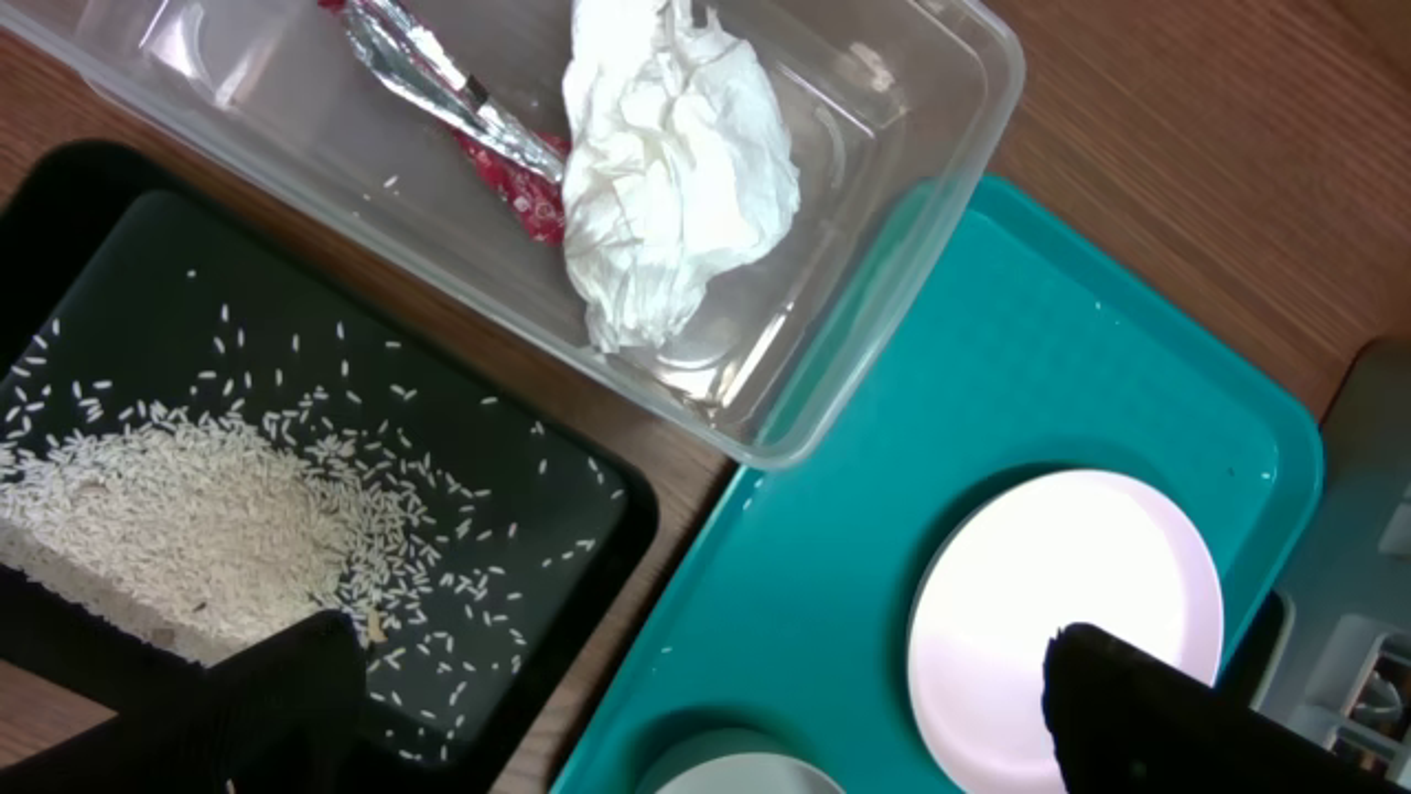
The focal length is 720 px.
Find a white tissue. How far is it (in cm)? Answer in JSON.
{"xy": [684, 175], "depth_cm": 29.5}
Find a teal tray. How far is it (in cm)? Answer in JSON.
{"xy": [1046, 373], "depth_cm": 38.5}
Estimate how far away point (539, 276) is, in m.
0.327
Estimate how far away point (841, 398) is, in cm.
25.4
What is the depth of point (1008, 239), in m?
0.375
